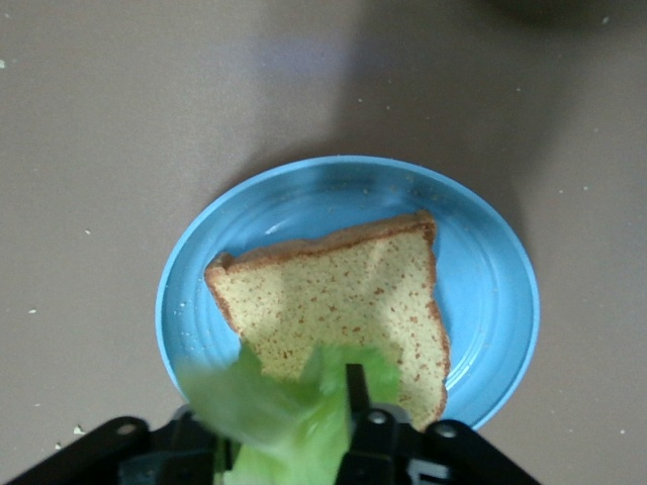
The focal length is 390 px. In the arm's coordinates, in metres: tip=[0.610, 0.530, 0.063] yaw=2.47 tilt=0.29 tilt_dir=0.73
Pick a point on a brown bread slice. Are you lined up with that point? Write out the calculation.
Brown bread slice: at (344, 308)
Going straight down, the gripper lands at: (300, 386)
Gap right in the image ≈ 0.019 m
Gap up in the image ≈ 0.014 m
Image right, in the arm's axes = (cos(yaw), sin(yaw)) = (cos(2.47), sin(2.47)) = (-0.783, 0.622)
Image up, in the arm's axes = (-sin(yaw), cos(yaw)) = (-0.622, -0.783)
Move = gap right × image right + gap up × image up = 0.019 × (-0.783, 0.622) + 0.014 × (-0.622, -0.783) = (-0.024, 0.001) m
Goal = tip + move = (0.610, 0.530) + (-0.024, 0.001) = (0.586, 0.531) m
Length of the move = √((-0.024)² + 0.001²) = 0.024 m
Lined up (within 0.02 m)? 0.024 ≥ 0.02, so no
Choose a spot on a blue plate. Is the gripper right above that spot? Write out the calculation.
Blue plate: at (485, 263)
Going straight down, the gripper lands at: (300, 386)
Gap right in the image ≈ 0.092 m
Gap up in the image ≈ 0.031 m
Image right, in the arm's axes = (cos(yaw), sin(yaw)) = (cos(2.47), sin(2.47)) = (-0.783, 0.622)
Image up, in the arm's axes = (-sin(yaw), cos(yaw)) = (-0.622, -0.783)
Move = gap right × image right + gap up × image up = 0.092 × (-0.783, 0.622) + 0.031 × (-0.622, -0.783) = (-0.091, 0.033) m
Goal = tip + move = (0.610, 0.530) + (-0.091, 0.033) = (0.519, 0.563) m
Length of the move = √((-0.091)² + 0.033²) = 0.097 m
Lined up (within 0.02 m)? 0.097 ≥ 0.02, so no
